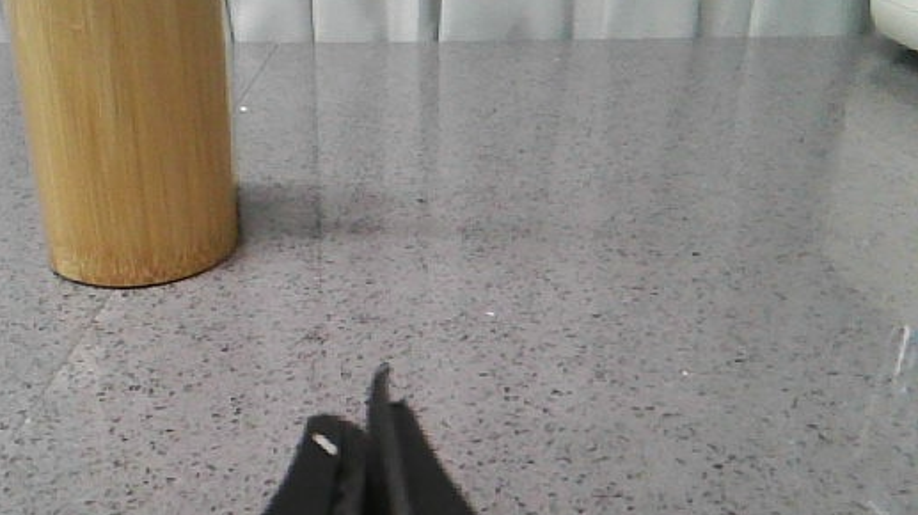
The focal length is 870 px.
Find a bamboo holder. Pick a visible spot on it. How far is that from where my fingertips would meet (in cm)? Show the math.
Where the fingertips would meet: at (368, 478), depth ~ 11.7 cm
Bamboo holder: at (112, 9), depth ~ 30.6 cm
Ahead = object depth - fingertip depth = 30.6 - 11.7 = 18.9 cm
Right of the fingertips ~ -8.4 cm
Down from the fingertips ~ -11.2 cm
Straight-line distance = sqrt(ahead**2 + right**2 + down**2) = sqrt(18.9**2 + (-8.4)**2 + (-11.2)**2) = 23.5 cm
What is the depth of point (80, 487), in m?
0.245
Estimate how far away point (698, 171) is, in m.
0.456
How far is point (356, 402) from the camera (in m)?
0.278
